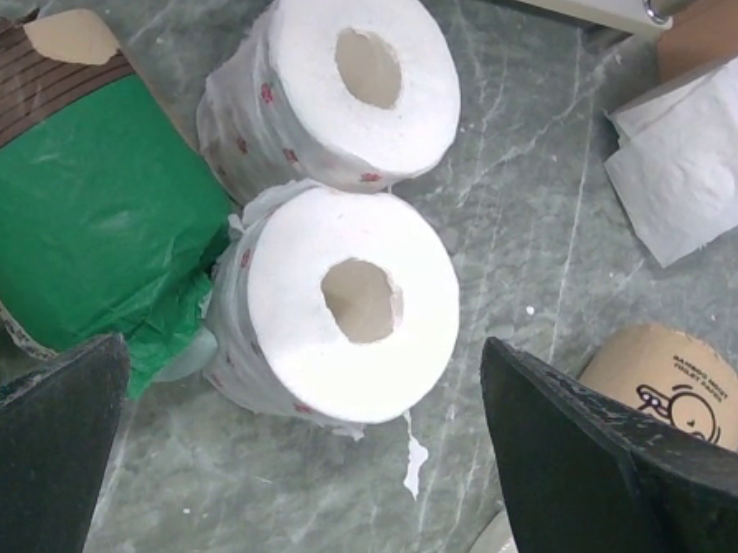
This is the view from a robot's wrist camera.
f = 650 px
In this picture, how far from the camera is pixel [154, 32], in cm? 38.0
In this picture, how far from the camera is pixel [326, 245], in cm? 28.8
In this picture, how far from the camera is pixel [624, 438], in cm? 9.4
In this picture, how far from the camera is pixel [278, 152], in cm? 31.8
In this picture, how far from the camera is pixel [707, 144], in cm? 49.5
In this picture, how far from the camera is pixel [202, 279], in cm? 30.3
